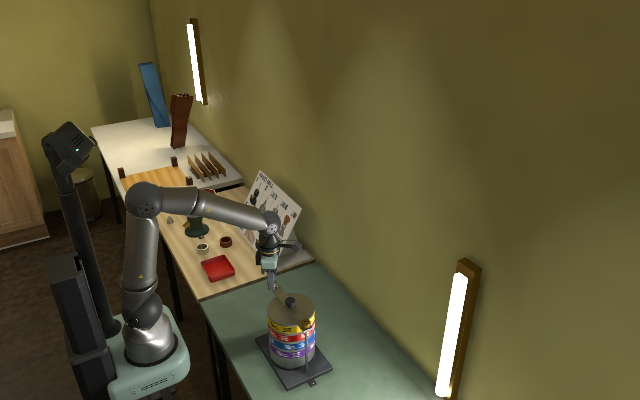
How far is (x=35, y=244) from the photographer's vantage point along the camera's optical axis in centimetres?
355.4

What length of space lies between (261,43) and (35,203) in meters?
2.298

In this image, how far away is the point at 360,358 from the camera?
1652mm

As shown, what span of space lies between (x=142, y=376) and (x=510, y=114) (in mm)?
1243

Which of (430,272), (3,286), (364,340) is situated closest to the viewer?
(430,272)

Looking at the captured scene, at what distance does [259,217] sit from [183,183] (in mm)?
1379

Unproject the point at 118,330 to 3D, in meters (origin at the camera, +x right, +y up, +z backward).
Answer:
(-0.661, -0.428, -1.609)

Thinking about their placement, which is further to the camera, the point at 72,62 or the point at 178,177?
the point at 72,62

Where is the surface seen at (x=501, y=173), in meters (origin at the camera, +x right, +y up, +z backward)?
(0.412, 0.060, -1.115)

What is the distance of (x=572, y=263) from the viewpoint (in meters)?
1.010

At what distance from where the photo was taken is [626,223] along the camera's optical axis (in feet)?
2.915

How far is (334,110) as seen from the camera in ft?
5.561

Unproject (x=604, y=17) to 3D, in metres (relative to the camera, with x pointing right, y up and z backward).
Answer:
(0.482, 0.309, -0.832)

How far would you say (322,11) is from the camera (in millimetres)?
1602

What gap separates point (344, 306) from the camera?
6.156ft

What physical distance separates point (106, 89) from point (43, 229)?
1149 mm

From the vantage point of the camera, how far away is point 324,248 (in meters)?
2.052

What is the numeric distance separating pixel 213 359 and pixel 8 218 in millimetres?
2180

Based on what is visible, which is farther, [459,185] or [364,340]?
[364,340]

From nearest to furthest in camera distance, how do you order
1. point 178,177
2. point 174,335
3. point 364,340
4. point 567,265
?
point 567,265 → point 174,335 → point 364,340 → point 178,177

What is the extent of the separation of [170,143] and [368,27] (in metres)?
2.032

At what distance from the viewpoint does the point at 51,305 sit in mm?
2984

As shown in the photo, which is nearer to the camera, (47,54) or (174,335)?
(174,335)
